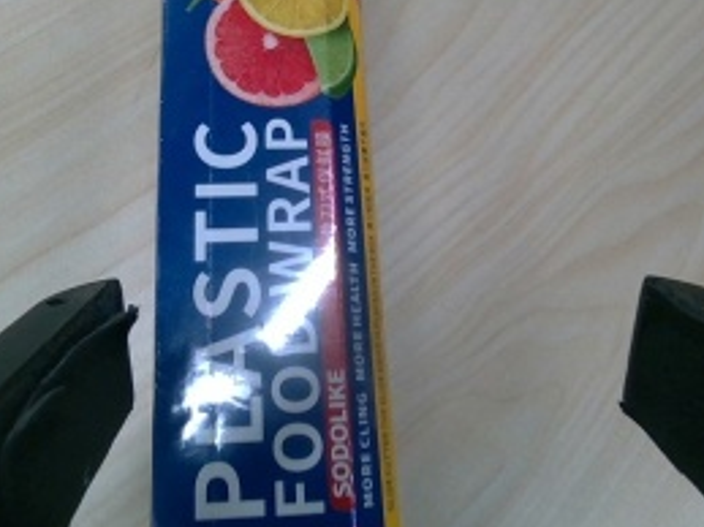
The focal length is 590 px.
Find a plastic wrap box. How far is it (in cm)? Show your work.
Location: (273, 297)
Edges: (156, 268), (376, 268)
Apparent size = 376 - 156 = 220 px
Actual size: about 4.7 cm
Depth = focal length * actual size / apparent size = 590 * 4.7 / 220 = 12.6 cm
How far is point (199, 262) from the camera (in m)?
0.125
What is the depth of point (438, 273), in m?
0.194
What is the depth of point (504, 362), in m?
0.191
